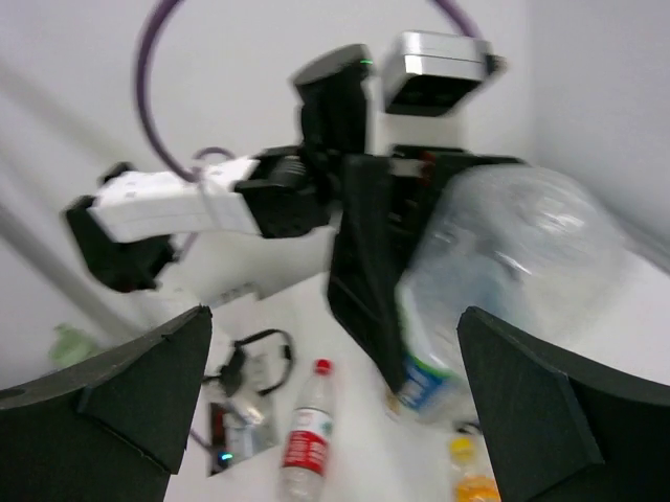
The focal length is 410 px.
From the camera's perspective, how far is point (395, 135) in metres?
0.226

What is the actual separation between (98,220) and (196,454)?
48.4 cm

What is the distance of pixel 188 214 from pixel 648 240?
0.781m

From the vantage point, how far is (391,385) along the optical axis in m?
0.202

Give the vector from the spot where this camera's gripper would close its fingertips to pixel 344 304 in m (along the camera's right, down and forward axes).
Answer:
(0.004, 0.007, 0.096)

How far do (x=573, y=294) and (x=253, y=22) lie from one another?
0.753 metres

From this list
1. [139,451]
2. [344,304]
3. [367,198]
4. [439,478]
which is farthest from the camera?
[439,478]

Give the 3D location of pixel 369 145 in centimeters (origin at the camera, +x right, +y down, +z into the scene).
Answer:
(1.8, -7.7, 28.6)

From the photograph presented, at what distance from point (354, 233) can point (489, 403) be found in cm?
11.2

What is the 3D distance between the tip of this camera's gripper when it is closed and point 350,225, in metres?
0.073

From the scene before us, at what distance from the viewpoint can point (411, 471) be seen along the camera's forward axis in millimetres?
575

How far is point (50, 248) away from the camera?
84.8 centimetres

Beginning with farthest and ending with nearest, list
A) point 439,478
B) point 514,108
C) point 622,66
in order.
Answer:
point 514,108, point 622,66, point 439,478

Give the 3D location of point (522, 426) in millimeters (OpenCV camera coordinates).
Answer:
(43, 41, 98)

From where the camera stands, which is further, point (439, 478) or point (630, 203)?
point (630, 203)

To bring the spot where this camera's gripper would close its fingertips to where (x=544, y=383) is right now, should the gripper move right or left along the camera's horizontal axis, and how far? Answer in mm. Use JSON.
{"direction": "right", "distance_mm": 46}

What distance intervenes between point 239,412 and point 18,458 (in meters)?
0.691

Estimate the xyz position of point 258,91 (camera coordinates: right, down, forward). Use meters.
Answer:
(-0.161, -0.314, 0.780)

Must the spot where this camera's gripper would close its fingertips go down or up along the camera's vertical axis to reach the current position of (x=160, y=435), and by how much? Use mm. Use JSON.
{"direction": "down", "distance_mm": 26}

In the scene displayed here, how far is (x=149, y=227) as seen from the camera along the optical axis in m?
0.405

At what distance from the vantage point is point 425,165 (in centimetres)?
22.7

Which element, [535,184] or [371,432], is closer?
[535,184]

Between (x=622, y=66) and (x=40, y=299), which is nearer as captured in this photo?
(x=622, y=66)

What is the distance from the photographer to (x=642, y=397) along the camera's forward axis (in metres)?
0.066

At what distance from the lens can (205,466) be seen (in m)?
0.684

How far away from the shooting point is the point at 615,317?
0.643 m

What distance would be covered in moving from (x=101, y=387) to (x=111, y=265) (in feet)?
1.374
